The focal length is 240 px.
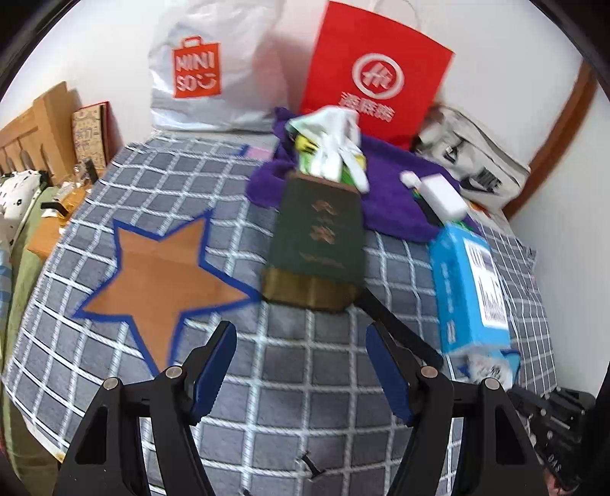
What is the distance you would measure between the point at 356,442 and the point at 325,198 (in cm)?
22.3

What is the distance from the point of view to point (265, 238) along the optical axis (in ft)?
0.810

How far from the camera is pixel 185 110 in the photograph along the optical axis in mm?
287

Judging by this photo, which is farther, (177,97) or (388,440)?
(177,97)

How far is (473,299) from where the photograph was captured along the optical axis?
7.78 inches

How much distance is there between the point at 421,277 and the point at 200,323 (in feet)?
0.843

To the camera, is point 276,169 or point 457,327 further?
point 276,169

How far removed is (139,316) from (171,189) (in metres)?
0.168

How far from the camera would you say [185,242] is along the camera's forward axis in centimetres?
22.2

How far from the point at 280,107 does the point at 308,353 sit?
0.359m

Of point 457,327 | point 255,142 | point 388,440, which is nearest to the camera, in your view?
point 388,440

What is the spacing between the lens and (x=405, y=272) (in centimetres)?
26.6

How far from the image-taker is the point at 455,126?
33.4 cm

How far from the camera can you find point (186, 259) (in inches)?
8.40

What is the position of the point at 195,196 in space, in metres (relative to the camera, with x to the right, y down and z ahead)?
(-0.130, -0.085, 0.259)

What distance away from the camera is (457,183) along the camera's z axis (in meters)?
0.365

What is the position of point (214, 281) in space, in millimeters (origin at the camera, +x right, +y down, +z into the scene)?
(-81, 16, 209)

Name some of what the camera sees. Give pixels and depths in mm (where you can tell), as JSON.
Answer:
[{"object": "orange star", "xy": [160, 275], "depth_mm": 197}, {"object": "white bag", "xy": [206, 73]}, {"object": "crumpled plastic bag", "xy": [332, 153], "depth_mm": 263}, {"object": "red bag", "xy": [378, 73], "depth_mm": 276}, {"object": "white block", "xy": [442, 195], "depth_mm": 309}, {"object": "purple towel", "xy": [389, 191], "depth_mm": 346}]
